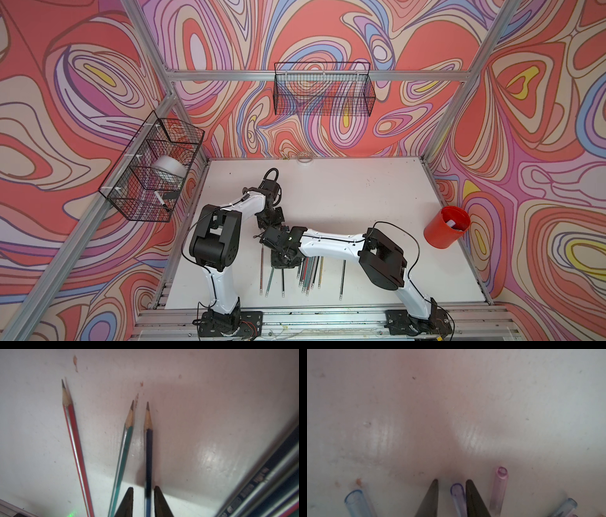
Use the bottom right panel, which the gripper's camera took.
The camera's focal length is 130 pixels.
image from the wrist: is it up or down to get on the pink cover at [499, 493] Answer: Down
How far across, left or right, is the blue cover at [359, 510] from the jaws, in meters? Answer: Left 0.063 metres
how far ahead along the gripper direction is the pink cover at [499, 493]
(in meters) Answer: 0.008 metres
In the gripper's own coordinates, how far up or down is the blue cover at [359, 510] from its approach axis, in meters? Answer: Down 0.006 metres
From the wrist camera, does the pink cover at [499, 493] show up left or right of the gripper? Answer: Right
